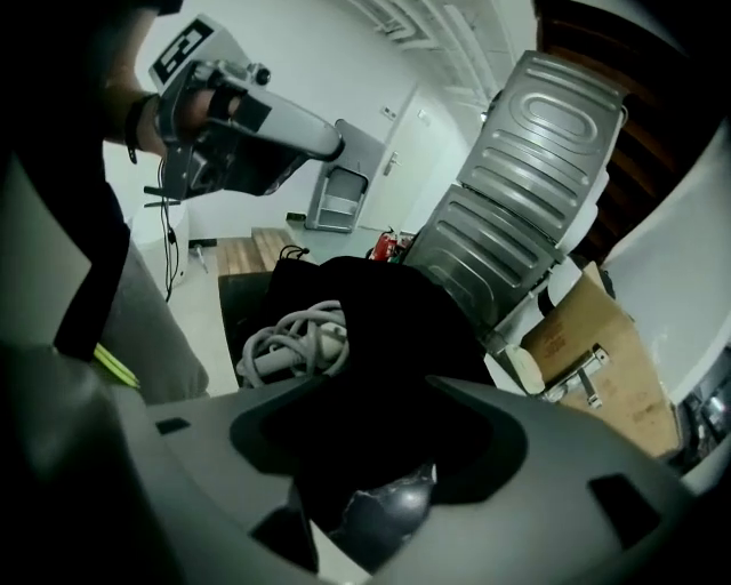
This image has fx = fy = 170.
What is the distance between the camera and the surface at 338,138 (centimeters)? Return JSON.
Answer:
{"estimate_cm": 10.0}
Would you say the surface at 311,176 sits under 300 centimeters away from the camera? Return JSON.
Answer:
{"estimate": true}
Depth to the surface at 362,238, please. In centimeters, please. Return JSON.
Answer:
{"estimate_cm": 217.8}
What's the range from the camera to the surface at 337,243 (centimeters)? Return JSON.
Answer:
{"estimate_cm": 180.6}
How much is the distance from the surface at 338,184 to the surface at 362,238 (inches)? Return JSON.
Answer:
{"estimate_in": 30.1}
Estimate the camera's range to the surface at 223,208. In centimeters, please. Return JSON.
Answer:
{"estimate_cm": 118.9}
